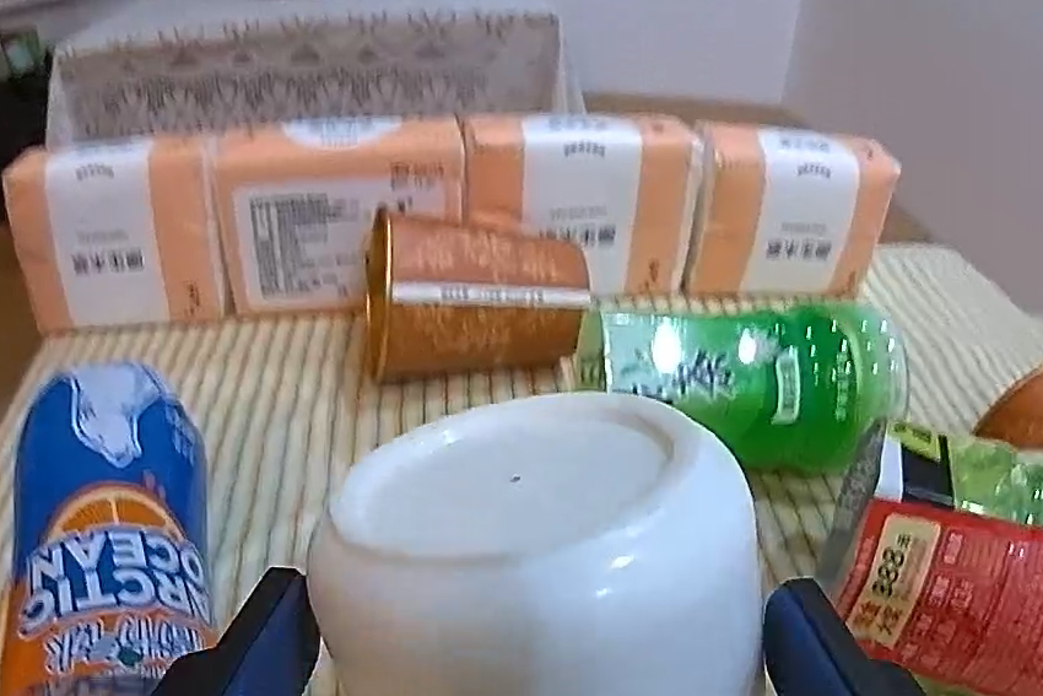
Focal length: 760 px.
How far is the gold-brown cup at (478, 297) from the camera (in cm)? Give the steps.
Physical size ≈ 5.8 cm
Edges: (477, 370), (479, 227)
Size in pixels = √((479 - 477)² + (370 - 227)²) = 143 px
Distance from the camera = focal length · physical size / size in pixels = 760 · 5.8 / 143 = 30.8 cm
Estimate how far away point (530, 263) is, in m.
0.304
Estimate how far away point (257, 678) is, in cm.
9.0
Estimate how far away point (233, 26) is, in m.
0.867
